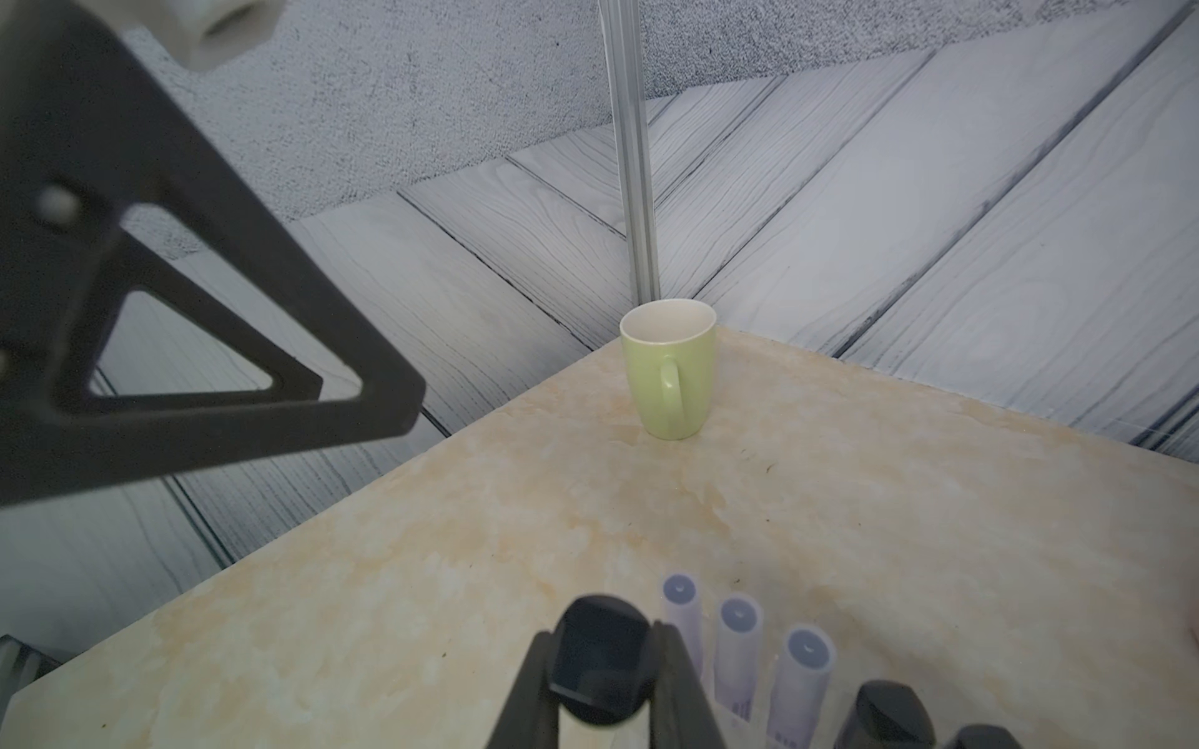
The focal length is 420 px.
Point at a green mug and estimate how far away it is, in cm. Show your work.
Position in the image: (668, 367)
Endpoints: (626, 369), (714, 369)
Size in pixels = 714 − 626 = 88 px
True size ≈ 7.0 cm
Depth = focal length × true size ÷ size in pixels = 420 × 7.0 ÷ 88 = 33.4 cm
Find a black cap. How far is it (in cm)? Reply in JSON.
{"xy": [888, 721], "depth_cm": 13.1}
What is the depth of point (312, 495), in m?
0.42
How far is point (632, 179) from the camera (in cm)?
51.9
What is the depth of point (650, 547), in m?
0.30
